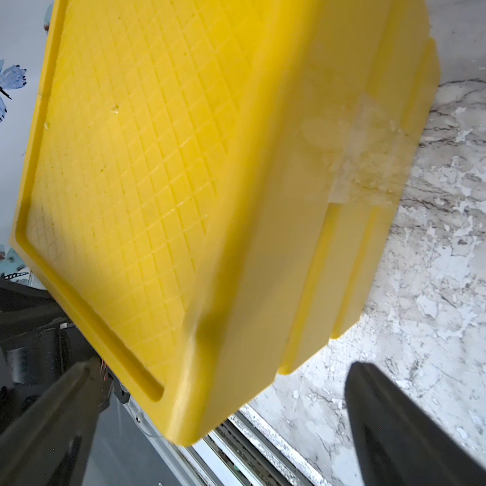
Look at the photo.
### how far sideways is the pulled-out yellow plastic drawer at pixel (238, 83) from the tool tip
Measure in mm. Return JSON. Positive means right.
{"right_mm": 8}

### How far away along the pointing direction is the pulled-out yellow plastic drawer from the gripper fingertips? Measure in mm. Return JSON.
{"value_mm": 55}

